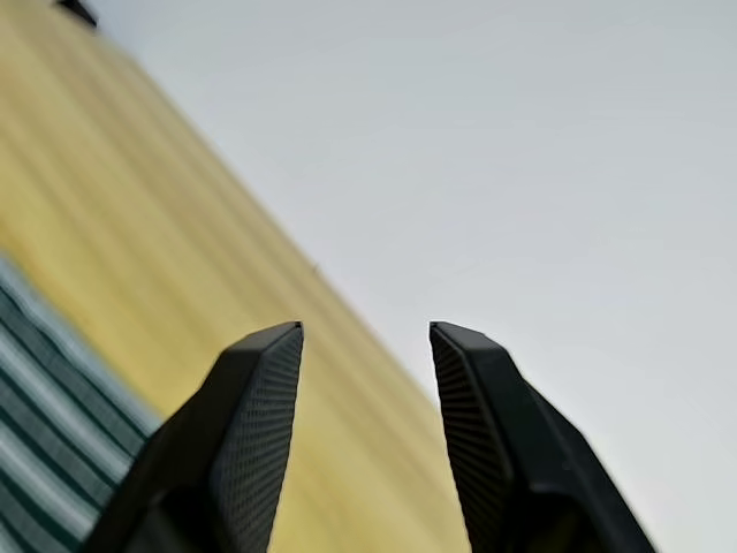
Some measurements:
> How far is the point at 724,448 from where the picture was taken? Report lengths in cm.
Close to 55.7 cm.
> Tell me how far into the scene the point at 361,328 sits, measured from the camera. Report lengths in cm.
Maybe 69.7 cm.
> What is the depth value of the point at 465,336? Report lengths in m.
Maybe 0.084 m.
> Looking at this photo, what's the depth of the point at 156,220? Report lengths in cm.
It's 43.0 cm away.
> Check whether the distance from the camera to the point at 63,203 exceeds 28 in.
No.
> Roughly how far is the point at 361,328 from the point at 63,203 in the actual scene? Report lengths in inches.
Roughly 19.0 in.
